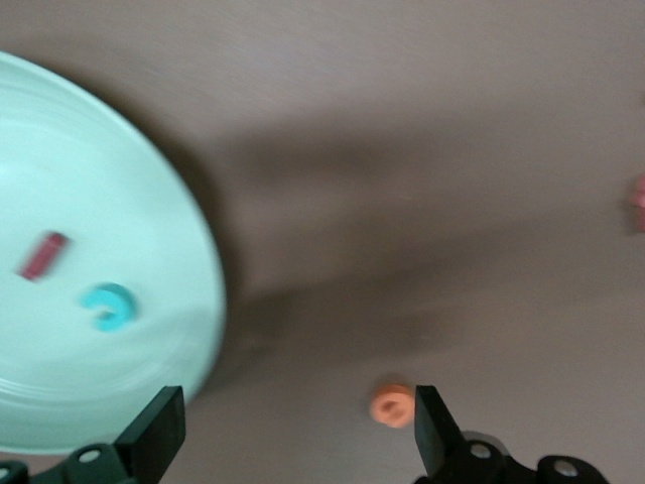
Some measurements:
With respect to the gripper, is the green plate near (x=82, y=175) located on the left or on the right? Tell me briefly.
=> Left, no doubt.
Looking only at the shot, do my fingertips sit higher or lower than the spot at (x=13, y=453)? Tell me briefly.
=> In the shot, the fingertips appear higher than the spot at (x=13, y=453).
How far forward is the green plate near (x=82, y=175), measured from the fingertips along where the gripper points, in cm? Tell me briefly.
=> 1.8 cm ahead.
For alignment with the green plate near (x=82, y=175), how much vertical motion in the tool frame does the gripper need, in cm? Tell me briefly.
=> About 9.3 cm up.
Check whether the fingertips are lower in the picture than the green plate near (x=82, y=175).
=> Yes.
